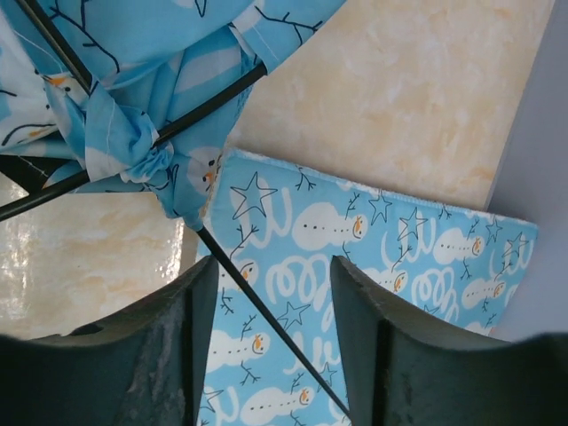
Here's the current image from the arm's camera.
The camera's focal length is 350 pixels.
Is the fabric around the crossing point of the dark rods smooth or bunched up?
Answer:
It is bunched up and knotted around the rods.
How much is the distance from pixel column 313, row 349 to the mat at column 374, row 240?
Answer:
9.5 centimeters
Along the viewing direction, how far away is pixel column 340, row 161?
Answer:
24.9 centimeters
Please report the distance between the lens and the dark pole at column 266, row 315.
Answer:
23.3 centimeters
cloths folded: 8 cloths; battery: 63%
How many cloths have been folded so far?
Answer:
8 cloths
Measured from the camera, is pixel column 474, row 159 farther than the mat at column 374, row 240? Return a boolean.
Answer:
true
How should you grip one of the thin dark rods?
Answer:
Gently, across its narrow width, clear of the fabric.
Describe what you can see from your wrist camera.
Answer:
A light blue cloth printed with white shapes, stars and twig-like marks lies on a beige, marbled floor. At the upper left, more blue patterned fabric is bunched and knotted around thin dark poles, one of which stretches down across the cloth. Two dark gripper fingers show at the bottom, and a plain grey surface runs along the right side.
